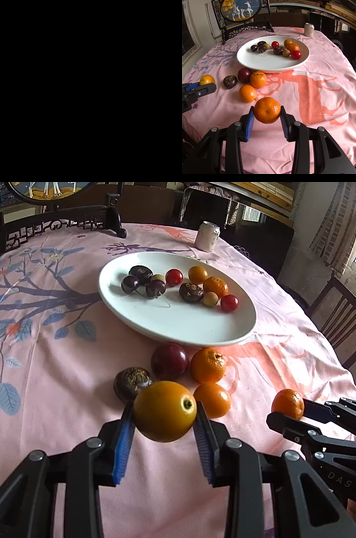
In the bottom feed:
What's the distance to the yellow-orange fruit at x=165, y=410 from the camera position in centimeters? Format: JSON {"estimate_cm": 9.5}
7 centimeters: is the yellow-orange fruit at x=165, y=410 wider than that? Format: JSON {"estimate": false}
